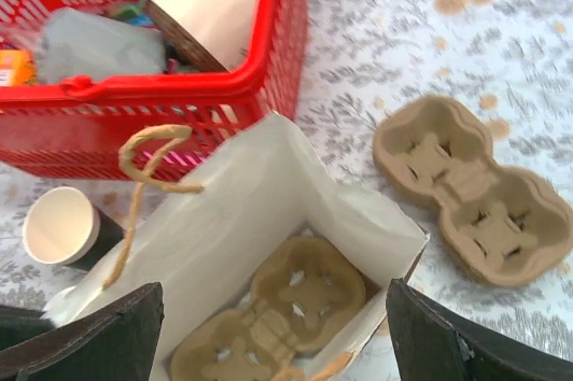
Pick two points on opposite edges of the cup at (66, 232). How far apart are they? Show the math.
Physical size ~ 8.3 cm
Opposite edges: (38, 260), (93, 206)
Size in pixels = sqrt((93 - 38)**2 + (260 - 206)**2) = 77 px
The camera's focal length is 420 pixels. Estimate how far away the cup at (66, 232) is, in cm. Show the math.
Depth = focal length * physical size / size in pixels = 420 * 8.3 / 77 = 45.3 cm
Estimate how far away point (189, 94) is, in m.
0.307
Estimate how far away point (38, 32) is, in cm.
57.8
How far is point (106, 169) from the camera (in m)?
0.535
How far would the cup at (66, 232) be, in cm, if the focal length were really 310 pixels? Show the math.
Depth = focal length * physical size / size in pixels = 310 * 8.3 / 77 = 33.4 cm
